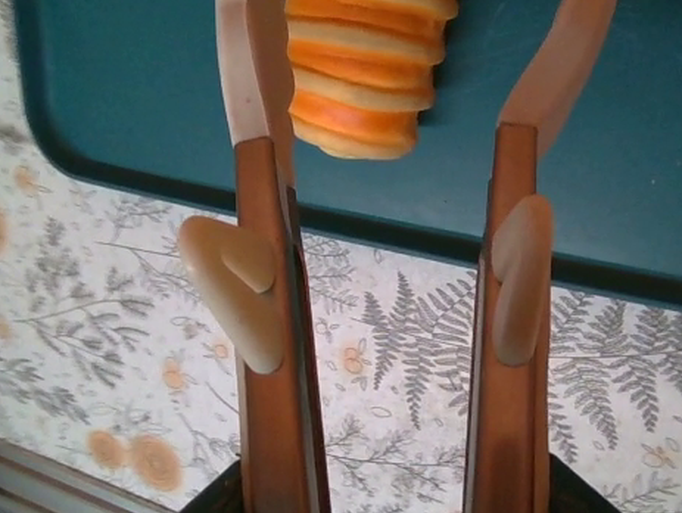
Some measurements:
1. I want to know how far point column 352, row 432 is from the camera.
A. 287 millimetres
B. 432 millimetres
A
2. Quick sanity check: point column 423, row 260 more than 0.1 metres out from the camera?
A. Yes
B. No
A
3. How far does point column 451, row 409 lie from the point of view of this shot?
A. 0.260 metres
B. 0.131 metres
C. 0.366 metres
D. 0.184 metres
A
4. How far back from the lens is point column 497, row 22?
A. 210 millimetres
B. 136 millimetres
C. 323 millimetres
A
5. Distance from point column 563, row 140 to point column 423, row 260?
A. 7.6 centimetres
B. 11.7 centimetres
A
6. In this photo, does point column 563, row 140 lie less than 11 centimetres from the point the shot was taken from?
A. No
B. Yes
A
